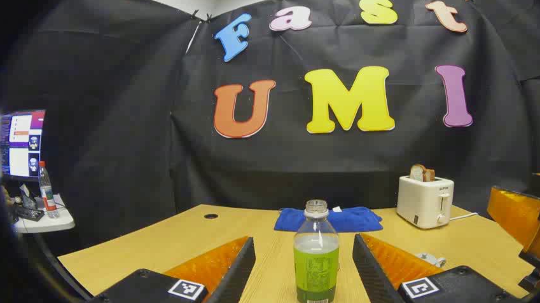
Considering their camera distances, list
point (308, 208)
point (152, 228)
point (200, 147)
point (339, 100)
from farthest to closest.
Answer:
point (200, 147), point (339, 100), point (152, 228), point (308, 208)

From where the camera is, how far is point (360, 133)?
0.624 meters

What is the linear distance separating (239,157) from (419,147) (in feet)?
2.178

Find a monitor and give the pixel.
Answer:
[21,142]

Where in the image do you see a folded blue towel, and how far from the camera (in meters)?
(335, 219), 0.535 meters

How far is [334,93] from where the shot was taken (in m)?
0.658

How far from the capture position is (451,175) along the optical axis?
0.509m

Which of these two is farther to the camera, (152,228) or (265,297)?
(152,228)

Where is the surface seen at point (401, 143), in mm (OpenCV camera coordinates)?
(438, -33, 571)

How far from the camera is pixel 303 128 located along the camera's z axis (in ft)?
2.279

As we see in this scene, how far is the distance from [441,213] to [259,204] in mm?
631

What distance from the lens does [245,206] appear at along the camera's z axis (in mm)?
783

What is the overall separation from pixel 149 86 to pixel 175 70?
0.695 ft

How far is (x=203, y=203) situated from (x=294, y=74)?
0.728m

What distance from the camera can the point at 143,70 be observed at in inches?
29.90

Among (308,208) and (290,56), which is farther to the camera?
(290,56)

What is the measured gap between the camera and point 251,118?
77.6cm

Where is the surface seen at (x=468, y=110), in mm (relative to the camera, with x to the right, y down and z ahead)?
(735, -185, 465)

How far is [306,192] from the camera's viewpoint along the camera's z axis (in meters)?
0.690

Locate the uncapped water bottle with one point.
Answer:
(317, 259)

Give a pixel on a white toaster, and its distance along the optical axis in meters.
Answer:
(425, 201), 0.390 meters

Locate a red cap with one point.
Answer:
(42,164)

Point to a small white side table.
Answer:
(44, 222)
